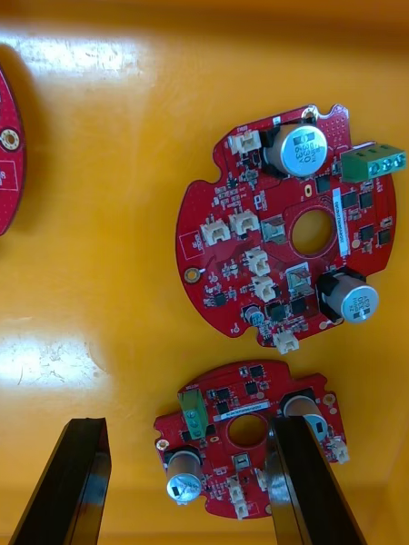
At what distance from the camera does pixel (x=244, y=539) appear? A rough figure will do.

22 centimetres

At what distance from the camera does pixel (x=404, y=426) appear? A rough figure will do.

20 centimetres

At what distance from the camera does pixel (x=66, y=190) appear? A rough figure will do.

13 centimetres

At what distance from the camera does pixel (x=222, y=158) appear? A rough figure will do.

12 centimetres

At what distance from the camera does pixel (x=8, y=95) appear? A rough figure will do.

10 centimetres

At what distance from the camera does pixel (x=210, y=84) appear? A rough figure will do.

12 centimetres

